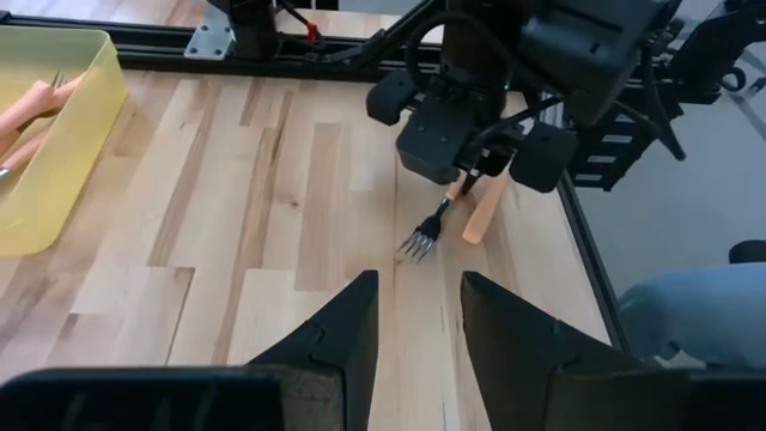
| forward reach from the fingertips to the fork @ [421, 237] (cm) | 25.2 |
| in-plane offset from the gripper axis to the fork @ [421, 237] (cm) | right 2.3; down 9.0 |
